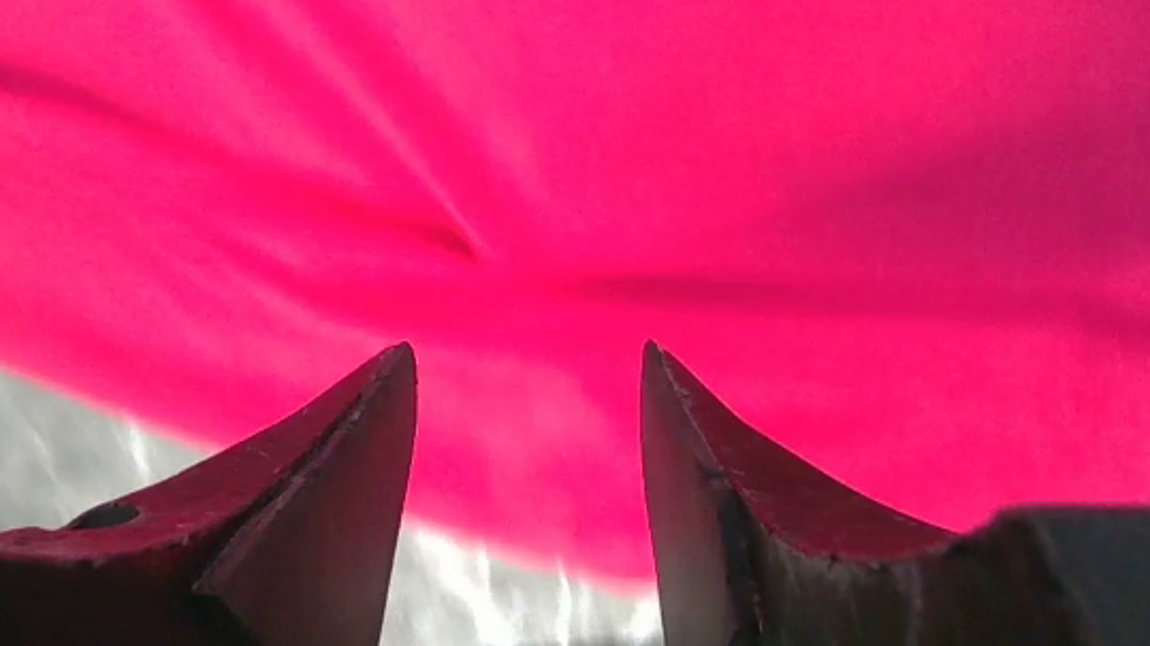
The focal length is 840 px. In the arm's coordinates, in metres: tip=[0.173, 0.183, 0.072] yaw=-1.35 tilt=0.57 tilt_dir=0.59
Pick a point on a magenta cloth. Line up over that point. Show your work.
Magenta cloth: pixel (801, 73)
Where the gripper would land: (593, 257)
Offset right in the image ≈ 0.045 m
Offset up in the image ≈ 0.046 m
Image right, in the arm's axes = (cos(yaw), sin(yaw)) = (cos(-1.35), sin(-1.35)) = (0.219, -0.976)
Image up, in the arm's axes = (-sin(yaw), cos(yaw)) = (0.976, 0.219)
Move = offset right × image right + offset up × image up = 0.045 × (0.219, -0.976) + 0.046 × (0.976, 0.219) = (0.055, -0.034) m
New position = tip + move = (0.173, 0.183) + (0.055, -0.034) = (0.228, 0.149) m
Distance to move = √(0.055² + (-0.034)²) = 0.065 m
Lined up before moving (within 0.02 m)? 0.065 ≥ 0.02, so no
